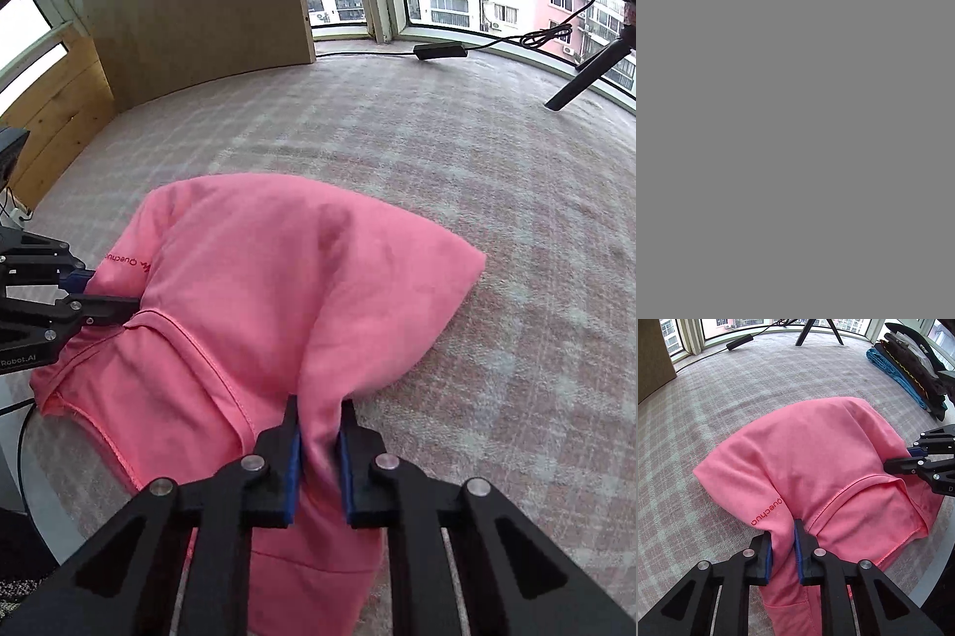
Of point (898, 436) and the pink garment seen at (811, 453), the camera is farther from point (898, 436).
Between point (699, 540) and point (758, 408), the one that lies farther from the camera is point (758, 408).
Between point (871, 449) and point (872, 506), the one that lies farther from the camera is point (871, 449).
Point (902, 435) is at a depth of 0.21 meters.
